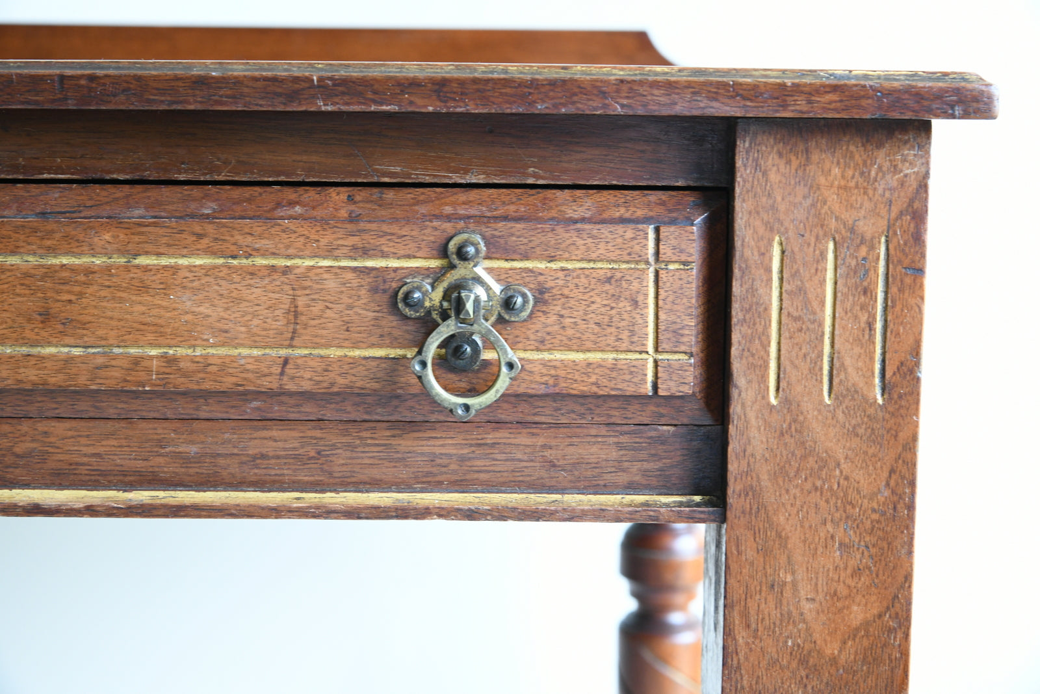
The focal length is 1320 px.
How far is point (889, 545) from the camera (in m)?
0.423
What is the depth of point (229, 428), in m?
0.438
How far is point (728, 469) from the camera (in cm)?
42.5
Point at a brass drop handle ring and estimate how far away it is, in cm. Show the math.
Pixel: (464, 322)
Endpoints: (464, 232), (464, 419)
Size in the image = 419 − 232 = 187 px
Actual size ≈ 6.0 cm
Distance = focal length × actual size / size in the image = 1320 × 6.0 / 187 = 42.4 cm
